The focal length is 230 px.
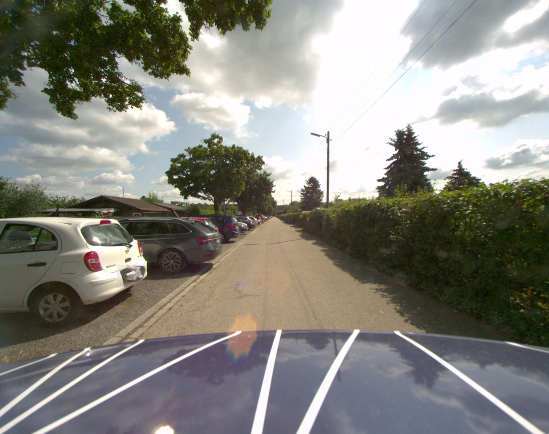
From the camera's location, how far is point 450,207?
381cm

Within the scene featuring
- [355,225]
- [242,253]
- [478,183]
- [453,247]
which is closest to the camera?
[453,247]

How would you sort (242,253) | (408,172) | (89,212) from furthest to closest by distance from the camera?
(408,172), (89,212), (242,253)

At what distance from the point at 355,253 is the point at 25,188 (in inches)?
769

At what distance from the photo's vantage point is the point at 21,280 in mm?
3179

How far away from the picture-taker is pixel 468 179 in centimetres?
3265

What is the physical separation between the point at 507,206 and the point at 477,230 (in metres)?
0.69

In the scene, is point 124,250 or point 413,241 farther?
point 413,241

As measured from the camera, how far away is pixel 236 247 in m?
11.8

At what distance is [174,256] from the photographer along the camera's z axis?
19.6 ft

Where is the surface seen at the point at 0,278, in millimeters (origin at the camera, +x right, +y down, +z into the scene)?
(-3655, 822, 3151)

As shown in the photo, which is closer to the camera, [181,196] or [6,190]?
[181,196]

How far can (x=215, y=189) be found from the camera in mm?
14015

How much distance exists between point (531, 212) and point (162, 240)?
6.91 meters

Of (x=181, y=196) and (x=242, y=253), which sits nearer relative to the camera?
(x=242, y=253)

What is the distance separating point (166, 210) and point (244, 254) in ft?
51.8

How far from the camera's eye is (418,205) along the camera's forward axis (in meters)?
4.47

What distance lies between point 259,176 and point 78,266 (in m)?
26.9

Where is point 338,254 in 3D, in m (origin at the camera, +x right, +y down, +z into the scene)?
(2.63, 1.51, 9.32)

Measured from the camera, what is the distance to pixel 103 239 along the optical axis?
437 cm

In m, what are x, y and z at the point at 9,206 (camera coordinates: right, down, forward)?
(-15.14, -0.60, 13.45)

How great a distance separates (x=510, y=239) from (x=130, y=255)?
5.97 meters

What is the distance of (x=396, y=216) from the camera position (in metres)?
5.70
